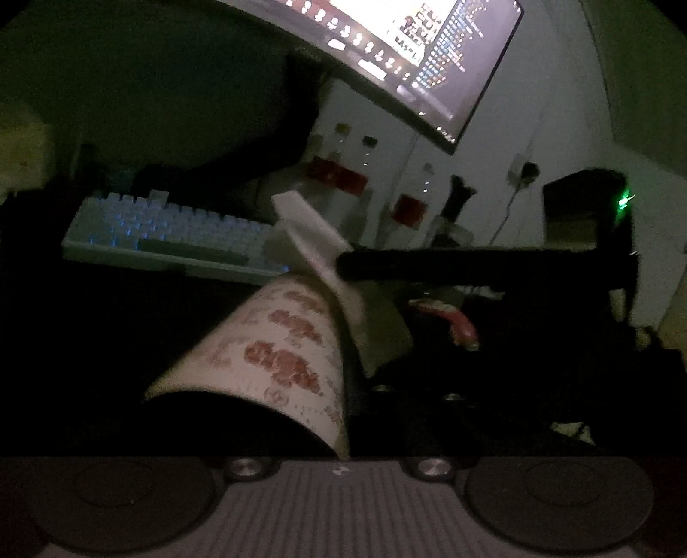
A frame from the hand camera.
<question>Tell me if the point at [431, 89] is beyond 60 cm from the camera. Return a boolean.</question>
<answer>false</answer>
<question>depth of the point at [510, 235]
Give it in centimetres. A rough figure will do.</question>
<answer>Approximately 110 cm.</answer>
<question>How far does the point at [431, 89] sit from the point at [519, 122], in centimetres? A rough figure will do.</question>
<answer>Approximately 70 cm.</answer>
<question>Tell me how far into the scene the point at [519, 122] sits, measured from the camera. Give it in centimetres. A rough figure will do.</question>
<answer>It's 83 cm away.</answer>
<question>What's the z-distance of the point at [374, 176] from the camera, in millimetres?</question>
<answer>About 659 mm.</answer>
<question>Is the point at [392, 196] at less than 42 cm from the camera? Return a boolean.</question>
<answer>false</answer>
